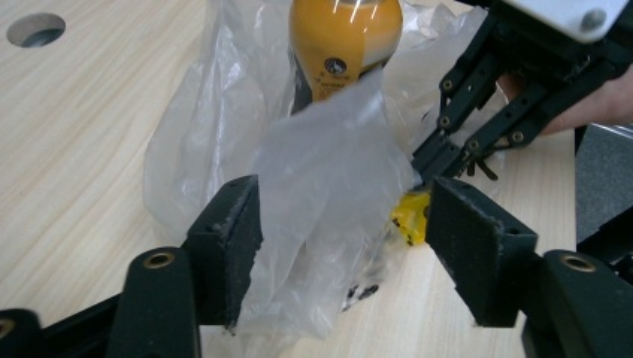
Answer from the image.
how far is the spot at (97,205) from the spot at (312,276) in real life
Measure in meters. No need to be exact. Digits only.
0.17
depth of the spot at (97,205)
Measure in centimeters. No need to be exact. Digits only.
24
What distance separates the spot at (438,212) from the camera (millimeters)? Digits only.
96
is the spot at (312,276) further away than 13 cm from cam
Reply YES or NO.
YES.
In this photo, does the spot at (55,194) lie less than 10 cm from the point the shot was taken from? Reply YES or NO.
NO.
